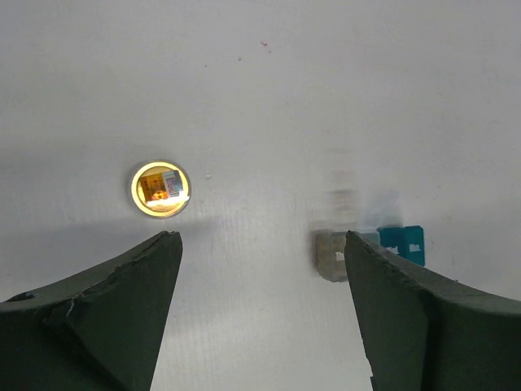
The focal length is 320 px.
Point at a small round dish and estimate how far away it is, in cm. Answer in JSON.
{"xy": [159, 186], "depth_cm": 20.4}
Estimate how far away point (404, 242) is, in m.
0.29
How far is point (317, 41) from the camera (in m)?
0.28
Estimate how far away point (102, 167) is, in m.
0.20
